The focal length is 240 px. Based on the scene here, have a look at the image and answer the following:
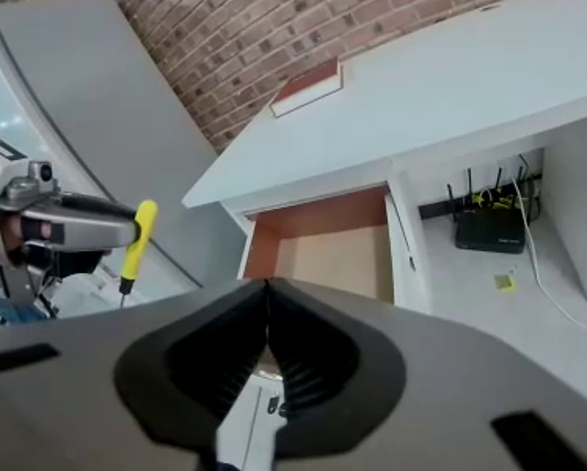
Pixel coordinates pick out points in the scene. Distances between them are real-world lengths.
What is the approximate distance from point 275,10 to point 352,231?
0.719 metres

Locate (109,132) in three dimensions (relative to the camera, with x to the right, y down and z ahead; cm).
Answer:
(-57.1, -28.3, 56.3)

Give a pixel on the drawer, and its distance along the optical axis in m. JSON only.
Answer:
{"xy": [324, 251], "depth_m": 0.525}

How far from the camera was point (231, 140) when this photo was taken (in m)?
0.990

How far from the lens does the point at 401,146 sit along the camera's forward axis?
22.1 centimetres

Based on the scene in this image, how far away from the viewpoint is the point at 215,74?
0.755 m

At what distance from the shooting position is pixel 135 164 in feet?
2.129

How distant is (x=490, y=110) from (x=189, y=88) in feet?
3.419

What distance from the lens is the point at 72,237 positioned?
159 mm

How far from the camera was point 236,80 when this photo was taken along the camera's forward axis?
762mm

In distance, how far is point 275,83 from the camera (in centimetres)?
74.6

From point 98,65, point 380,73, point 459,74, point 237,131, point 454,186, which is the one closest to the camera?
point 459,74

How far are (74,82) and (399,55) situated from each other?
0.916 metres

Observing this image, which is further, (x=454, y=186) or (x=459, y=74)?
(x=454, y=186)

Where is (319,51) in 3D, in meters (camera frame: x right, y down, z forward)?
(0.099, -0.590, 0.624)

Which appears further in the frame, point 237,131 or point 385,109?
point 237,131

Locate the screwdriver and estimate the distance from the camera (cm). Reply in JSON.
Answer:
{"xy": [137, 244], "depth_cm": 20.1}

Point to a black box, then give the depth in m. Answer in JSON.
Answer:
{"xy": [488, 228], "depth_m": 0.801}

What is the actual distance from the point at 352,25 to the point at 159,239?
0.927 meters

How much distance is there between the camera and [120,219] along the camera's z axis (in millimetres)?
185
